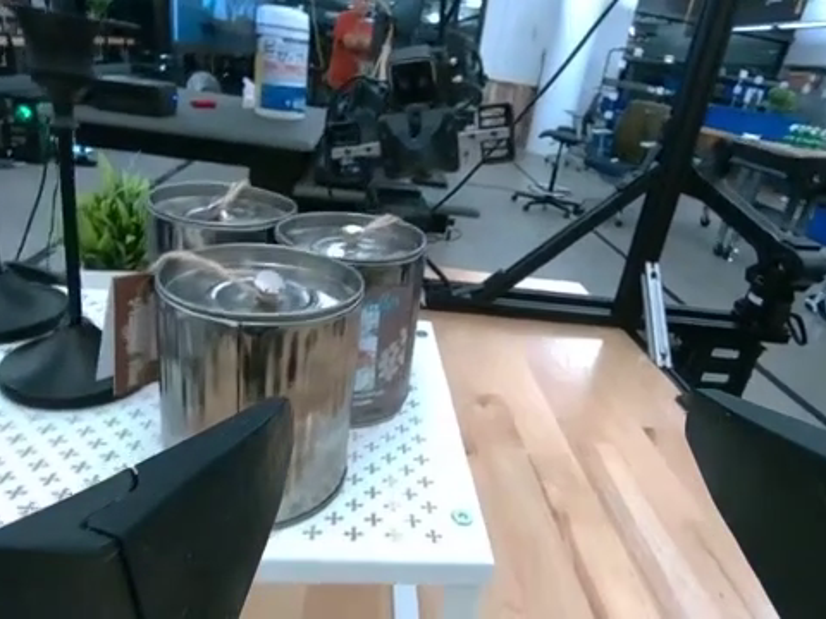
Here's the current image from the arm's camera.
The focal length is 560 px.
I need to center on the round dark-rimmed holder at 4,310. Shift left or right? Use a full sentence.
To bring the tool in line with the round dark-rimmed holder at 4,310, nudge it left.
How far is the tag at 129,346 laterally from where the fingertips are? Give it in cm. Use a full sentence.
The off-center distance of the tag at 129,346 from the gripper centerline is 12.9 cm left.
What forward advance puts the fingertips level with the tag at 129,346? Give it in cm. Use a full sentence.
The gripper's remaining advance to be level with the tag at 129,346 is 10.2 cm.
